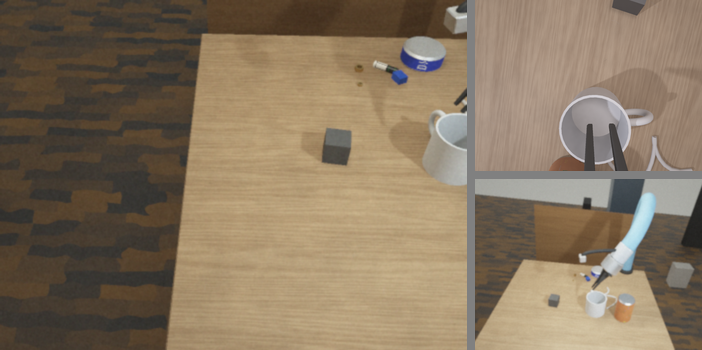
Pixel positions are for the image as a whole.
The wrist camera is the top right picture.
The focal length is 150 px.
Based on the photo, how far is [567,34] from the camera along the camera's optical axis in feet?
0.83

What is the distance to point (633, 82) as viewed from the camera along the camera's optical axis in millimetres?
255

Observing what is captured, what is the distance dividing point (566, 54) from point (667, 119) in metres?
0.20

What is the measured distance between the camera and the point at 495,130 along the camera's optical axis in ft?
0.93

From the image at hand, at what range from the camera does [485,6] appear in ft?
0.85

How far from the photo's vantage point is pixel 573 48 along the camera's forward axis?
25.6cm

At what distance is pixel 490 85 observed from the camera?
274 mm

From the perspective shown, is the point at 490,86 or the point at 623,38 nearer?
the point at 623,38

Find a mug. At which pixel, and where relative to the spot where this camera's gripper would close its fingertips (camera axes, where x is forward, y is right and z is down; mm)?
(600, 121), offset (120, 9, 26)

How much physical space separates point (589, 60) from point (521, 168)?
23.7 cm

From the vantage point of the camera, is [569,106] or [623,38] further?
[623,38]

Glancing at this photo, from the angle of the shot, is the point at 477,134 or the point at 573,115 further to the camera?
the point at 477,134

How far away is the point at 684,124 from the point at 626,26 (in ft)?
0.62

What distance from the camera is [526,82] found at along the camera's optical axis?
10.57 inches

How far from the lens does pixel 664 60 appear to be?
24.8 centimetres

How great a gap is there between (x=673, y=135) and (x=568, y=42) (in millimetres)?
236

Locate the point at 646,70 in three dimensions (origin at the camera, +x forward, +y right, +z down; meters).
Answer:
(0.252, 0.095, -0.025)

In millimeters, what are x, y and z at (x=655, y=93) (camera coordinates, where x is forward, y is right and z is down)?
(255, 112, 14)
